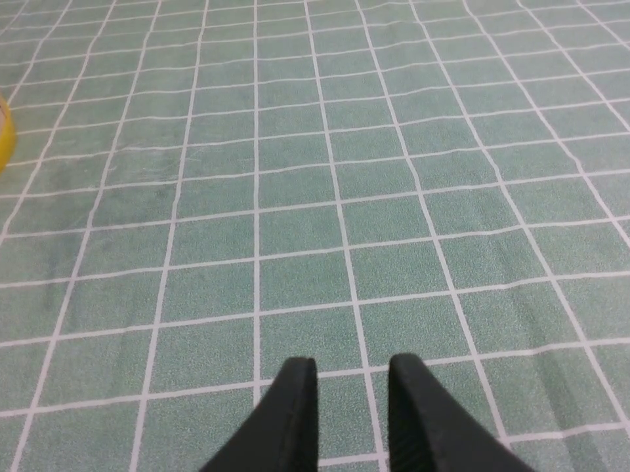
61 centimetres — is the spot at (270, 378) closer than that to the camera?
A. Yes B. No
A.
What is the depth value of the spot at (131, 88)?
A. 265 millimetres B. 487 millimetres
B.
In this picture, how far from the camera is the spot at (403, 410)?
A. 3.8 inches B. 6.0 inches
A.
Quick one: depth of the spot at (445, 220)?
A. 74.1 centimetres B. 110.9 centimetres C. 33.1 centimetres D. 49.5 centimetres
C.
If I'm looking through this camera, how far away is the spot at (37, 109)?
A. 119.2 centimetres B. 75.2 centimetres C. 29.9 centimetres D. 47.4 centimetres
D.
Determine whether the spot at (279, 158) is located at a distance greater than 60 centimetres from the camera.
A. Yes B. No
B.
